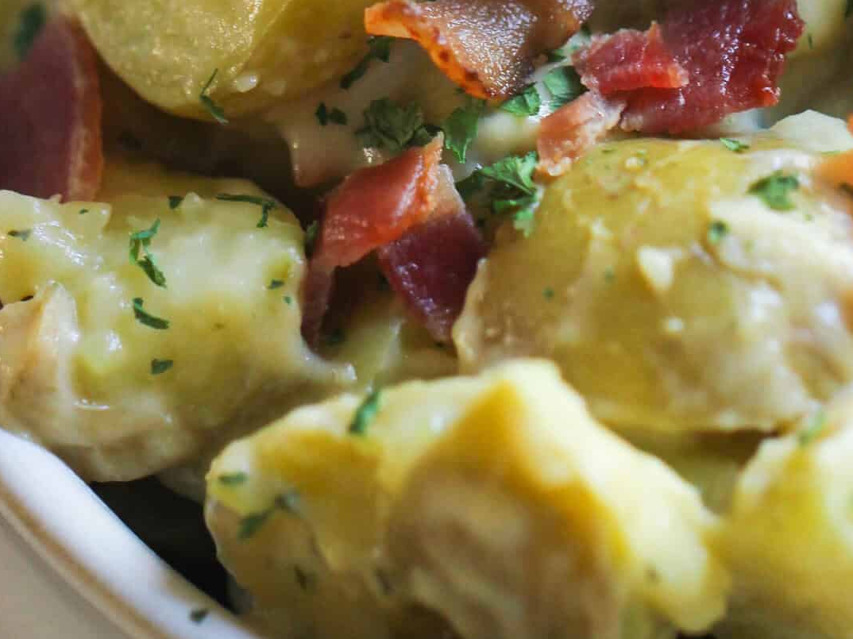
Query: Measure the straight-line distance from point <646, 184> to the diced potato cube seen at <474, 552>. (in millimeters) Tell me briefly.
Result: Straight line: 31 millimetres.
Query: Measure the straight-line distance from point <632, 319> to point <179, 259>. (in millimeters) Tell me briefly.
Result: Straight line: 35 millimetres.
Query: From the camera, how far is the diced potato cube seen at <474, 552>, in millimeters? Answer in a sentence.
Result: The camera is 207 millimetres from the diced potato cube seen at <474, 552>.
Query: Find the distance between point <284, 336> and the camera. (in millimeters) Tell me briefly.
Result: Approximately 226 millimetres.
